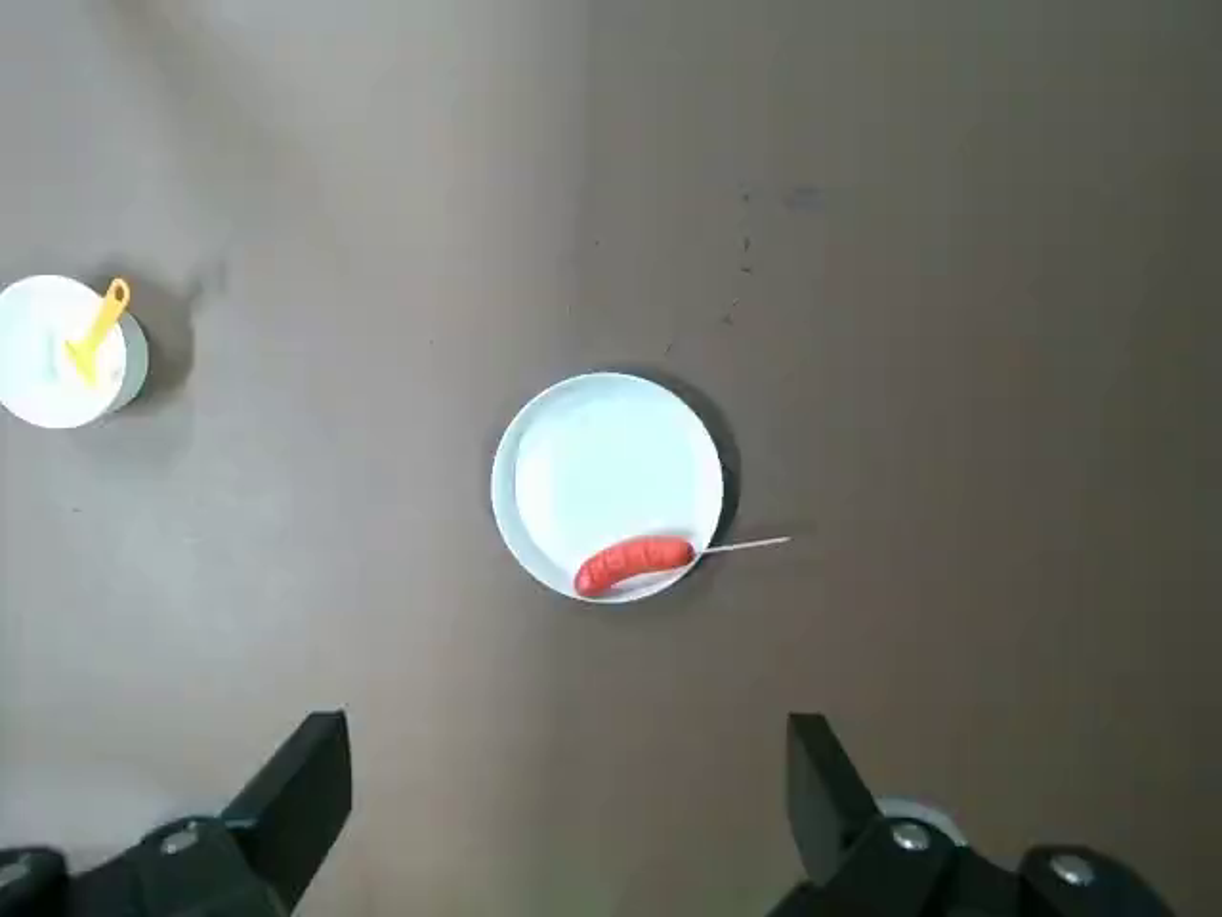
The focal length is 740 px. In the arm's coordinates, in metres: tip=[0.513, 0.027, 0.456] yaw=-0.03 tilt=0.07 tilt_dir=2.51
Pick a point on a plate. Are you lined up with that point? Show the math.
Plate: pixel (608, 411)
Going straight down, the gripper lands at: (636, 485)
Error right in the image ~ -0.022 m
Error up in the image ~ 0.060 m
Image right, in the arm's axes = (cos(yaw), sin(yaw)) = (cos(-0.03), sin(-0.03)) = (1.000, -0.030)
Image up, in the arm's axes = (-sin(yaw), cos(yaw)) = (0.030, 1.000)
Move = error right * image right + error up * image up = -0.022 * (1.000, -0.030) + 0.060 * (0.030, 1.000) = (-0.020, 0.061) m
Goal = tip + move = (0.513, 0.027) + (-0.020, 0.061) = (0.493, 0.088) m
Distance to move = sqrt((-0.020)**2 + 0.061**2) = 0.064 m
Lined up (within 0.02 m)? 0.064 >= 0.02, so no
